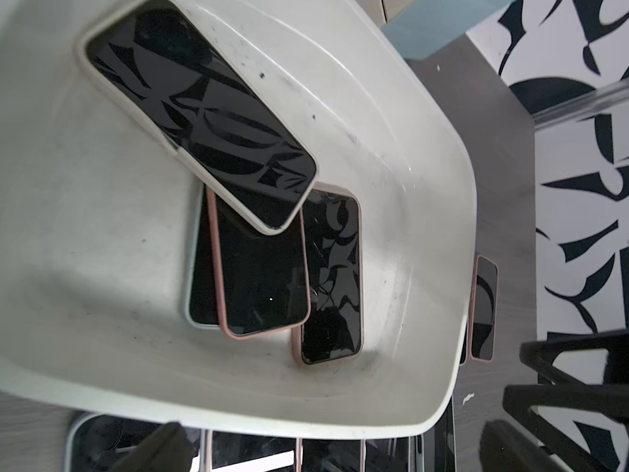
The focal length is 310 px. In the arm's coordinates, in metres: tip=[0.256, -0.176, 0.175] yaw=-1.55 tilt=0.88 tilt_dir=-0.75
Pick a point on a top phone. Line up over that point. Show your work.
Top phone: pixel (198, 116)
Going straight down, the gripper lands at: (181, 368)
Gap right in the image ≈ -0.005 m, ignoring height (the point only appears right of the landing spot because of the viewpoint)
Gap up in the image ≈ 0.153 m
Image right, in the arm's axes = (cos(yaw), sin(yaw)) = (cos(-1.55), sin(-1.55)) = (0.021, -1.000)
Image up, in the arm's axes = (-sin(yaw), cos(yaw)) = (1.000, 0.021)
Move = gap right · image right + gap up · image up = -0.005 · (0.021, -1.000) + 0.153 · (1.000, 0.021) = (0.153, 0.008) m
New position = tip + move = (0.256, -0.176) + (0.153, 0.008) = (0.409, -0.168) m
Length of the move = √(0.153² + 0.008²) = 0.153 m
Lined up before the move (within 0.02 m)? 0.153 ≥ 0.02, so no
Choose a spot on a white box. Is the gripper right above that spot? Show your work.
White box: pixel (19, 154)
Going straight down, the gripper lands at: (181, 368)
Gap right in the image ≈ -0.088 m
Gap up in the image ≈ 0.117 m
Image right, in the arm's axes = (cos(yaw), sin(yaw)) = (cos(-1.55), sin(-1.55)) = (0.021, -1.000)
Image up, in the arm's axes = (-sin(yaw), cos(yaw)) = (1.000, 0.021)
Move = gap right · image right + gap up · image up = -0.088 · (0.021, -1.000) + 0.117 · (1.000, 0.021) = (0.115, 0.090) m
New position = tip + move = (0.256, -0.176) + (0.115, 0.090) = (0.371, -0.086) m
Length of the move = √(0.115² + 0.090²) = 0.146 m
Lined up (within 0.02 m)? 0.146 ≥ 0.02, so no
